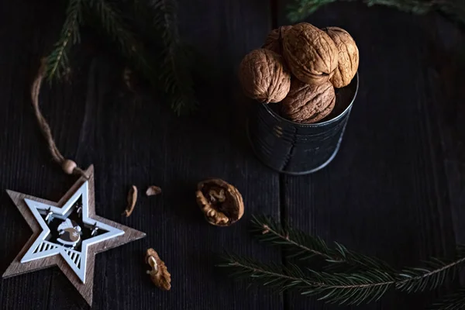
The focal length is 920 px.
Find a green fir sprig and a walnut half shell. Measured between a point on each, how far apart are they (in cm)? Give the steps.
Green fir sprig: pixel (310, 245), depth ≈ 64.7 cm
Walnut half shell: pixel (219, 202), depth ≈ 66.9 cm
Gap across the image ≈ 7.0 cm
Depth gap = 66.9 - 64.7 = 2.2 cm
Total distance = √(gap across the image² + depth gap²) = √(7.0² + 2.2²) = 7.3 cm
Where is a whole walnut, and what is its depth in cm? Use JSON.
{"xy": [310, 53], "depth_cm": 58.4}
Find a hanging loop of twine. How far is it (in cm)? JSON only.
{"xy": [46, 128], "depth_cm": 68.0}
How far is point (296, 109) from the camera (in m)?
0.605
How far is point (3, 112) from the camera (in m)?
0.688
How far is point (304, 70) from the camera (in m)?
0.587
